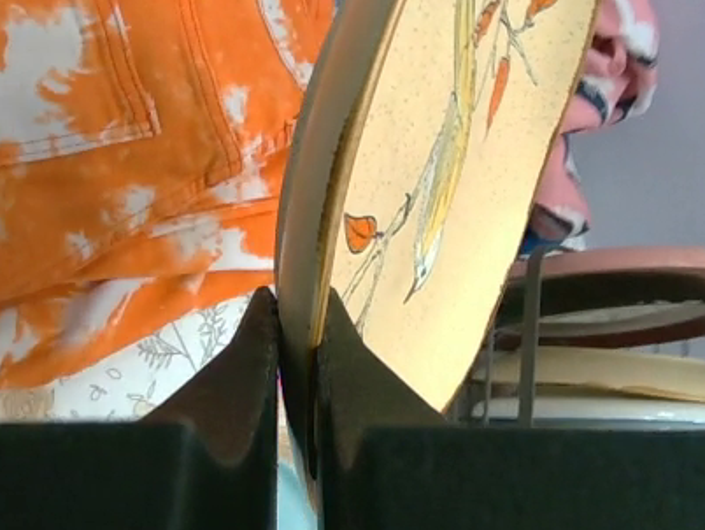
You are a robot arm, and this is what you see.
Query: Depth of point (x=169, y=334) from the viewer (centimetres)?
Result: ~37.5 centimetres
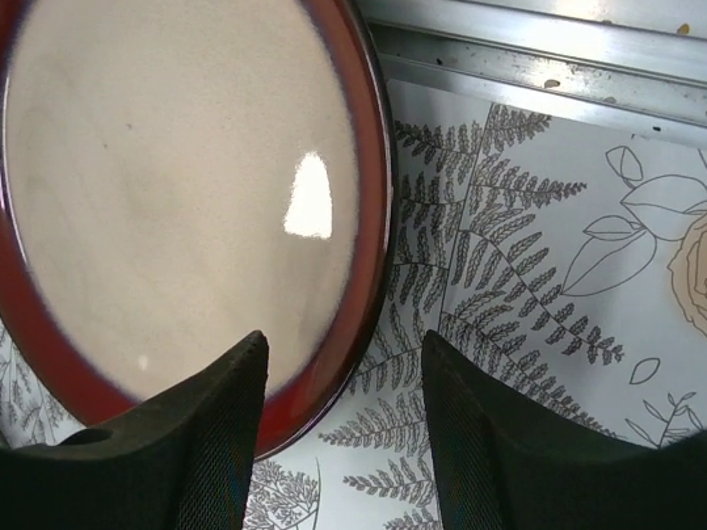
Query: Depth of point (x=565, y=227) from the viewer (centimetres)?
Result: ~13.4 centimetres
